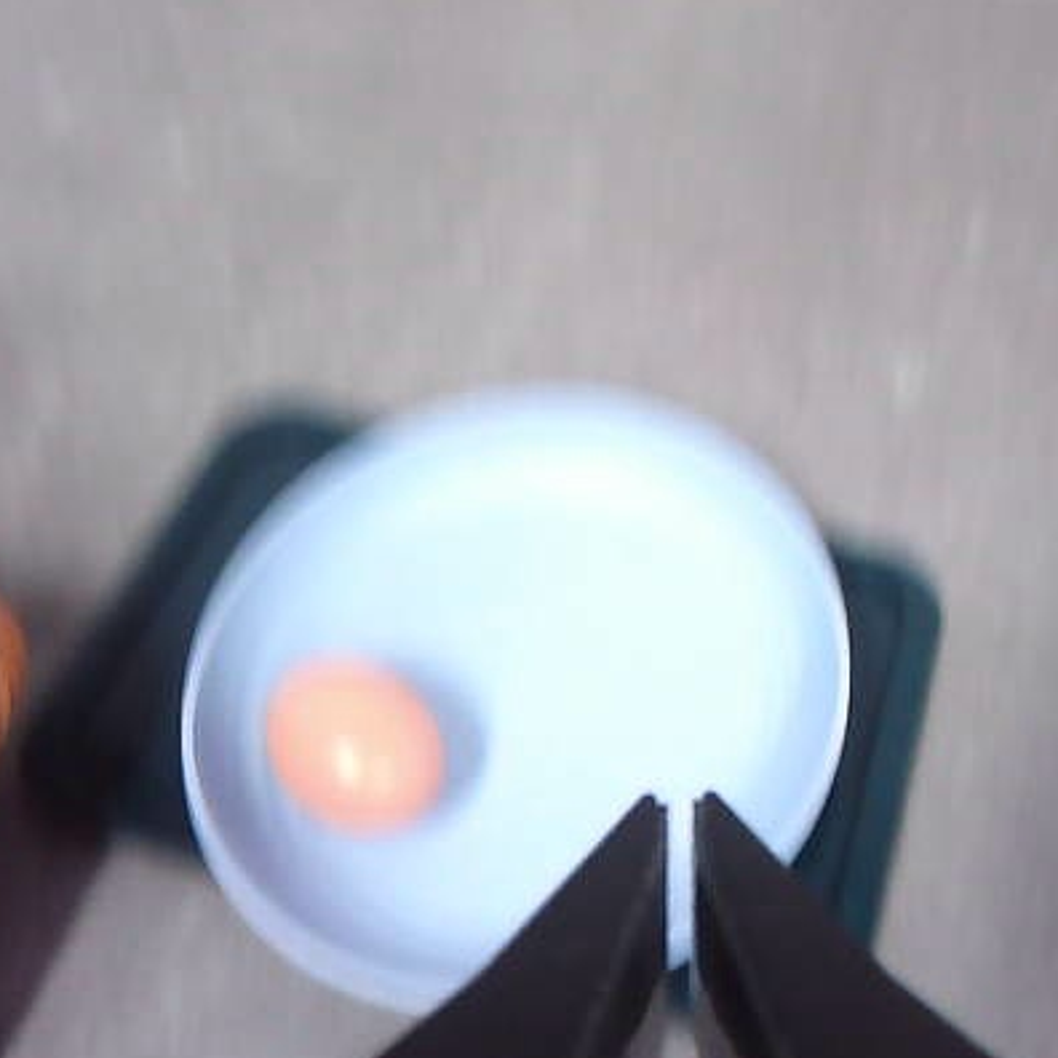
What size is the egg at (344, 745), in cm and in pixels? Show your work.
Actual span ≈ 4.8 cm
Opposite edges: (268, 745), (442, 745)
Apparent span = 442 - 268 = 174 px
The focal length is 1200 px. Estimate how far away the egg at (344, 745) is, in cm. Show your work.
Depth = focal length * actual span / apparent span = 1200 * 4.8 / 174 = 33.1 cm
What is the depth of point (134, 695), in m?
0.393
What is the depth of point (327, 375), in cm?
47.8
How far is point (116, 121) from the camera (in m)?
0.574
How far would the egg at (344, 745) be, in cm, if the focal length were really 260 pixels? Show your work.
Depth = focal length * actual span / apparent span = 260 * 4.8 / 174 = 7.2 cm
